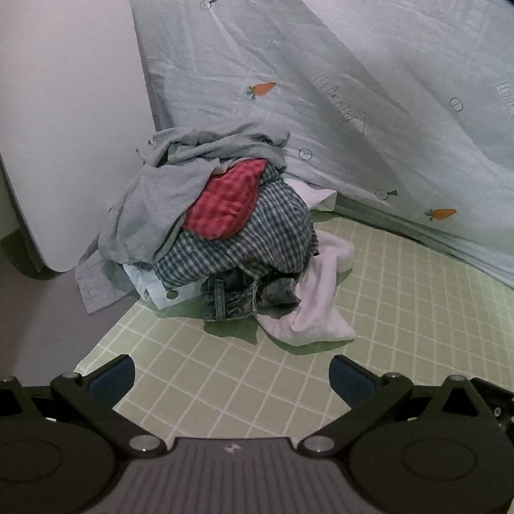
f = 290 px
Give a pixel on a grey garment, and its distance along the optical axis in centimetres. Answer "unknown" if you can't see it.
153,190, 43 cm
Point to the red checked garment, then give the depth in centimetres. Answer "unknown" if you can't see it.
228,202, 39 cm
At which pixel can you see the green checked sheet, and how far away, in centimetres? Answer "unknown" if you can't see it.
410,316, 43 cm
